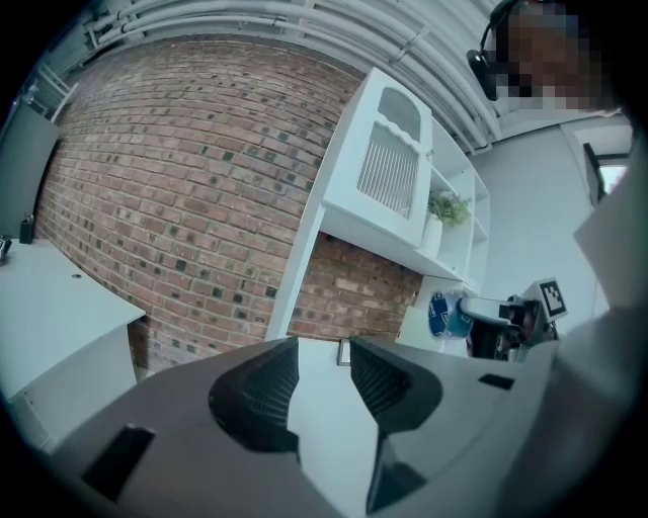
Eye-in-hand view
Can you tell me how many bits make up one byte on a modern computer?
Eight bits
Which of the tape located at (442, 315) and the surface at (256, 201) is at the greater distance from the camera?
the surface at (256, 201)
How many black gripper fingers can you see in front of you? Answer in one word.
Two
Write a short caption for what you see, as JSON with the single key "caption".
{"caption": "A wide-angle view past a gripper toward a brick wall and white furniture"}
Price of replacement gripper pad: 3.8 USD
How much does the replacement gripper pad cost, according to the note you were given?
The replacement gripper pad costs 3.8 USD.
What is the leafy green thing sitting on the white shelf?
A potted plant
